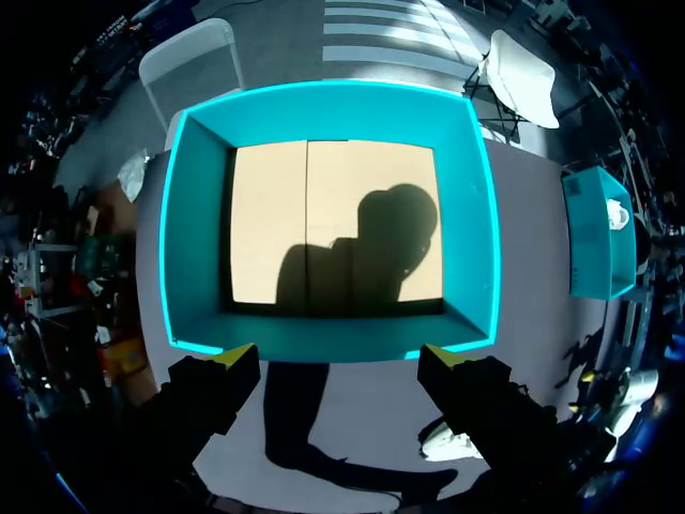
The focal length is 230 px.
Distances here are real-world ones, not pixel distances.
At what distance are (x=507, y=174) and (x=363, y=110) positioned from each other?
323 millimetres

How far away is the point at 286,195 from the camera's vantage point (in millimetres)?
330

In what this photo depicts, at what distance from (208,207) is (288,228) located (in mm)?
131

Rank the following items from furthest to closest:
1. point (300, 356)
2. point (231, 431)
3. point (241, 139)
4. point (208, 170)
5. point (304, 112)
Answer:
point (231, 431) > point (241, 139) > point (208, 170) > point (304, 112) > point (300, 356)

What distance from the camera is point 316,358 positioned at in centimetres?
20.2

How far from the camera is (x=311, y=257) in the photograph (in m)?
0.33

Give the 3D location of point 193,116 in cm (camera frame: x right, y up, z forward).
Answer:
(-19.8, 19.6, 20.9)

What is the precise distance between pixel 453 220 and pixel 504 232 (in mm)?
153

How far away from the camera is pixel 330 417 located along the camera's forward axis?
33.9cm

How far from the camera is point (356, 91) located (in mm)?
207

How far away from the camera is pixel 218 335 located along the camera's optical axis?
0.764 ft

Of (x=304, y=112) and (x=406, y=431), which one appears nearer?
(x=304, y=112)

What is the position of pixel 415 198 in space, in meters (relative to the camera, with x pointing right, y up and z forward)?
(0.118, 0.100, 0.334)

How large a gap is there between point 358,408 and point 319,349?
21.3cm

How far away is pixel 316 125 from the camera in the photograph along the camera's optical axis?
0.29 metres

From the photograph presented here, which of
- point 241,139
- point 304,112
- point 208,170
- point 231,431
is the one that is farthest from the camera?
point 231,431

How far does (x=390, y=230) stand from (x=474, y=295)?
156 millimetres

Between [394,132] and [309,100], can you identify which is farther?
[394,132]

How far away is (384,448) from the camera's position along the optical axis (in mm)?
341

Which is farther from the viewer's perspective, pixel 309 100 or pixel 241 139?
pixel 241 139

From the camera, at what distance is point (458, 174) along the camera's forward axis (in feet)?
0.85

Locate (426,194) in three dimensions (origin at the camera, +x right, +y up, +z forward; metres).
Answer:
(0.138, 0.109, 0.334)

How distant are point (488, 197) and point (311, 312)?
0.28m
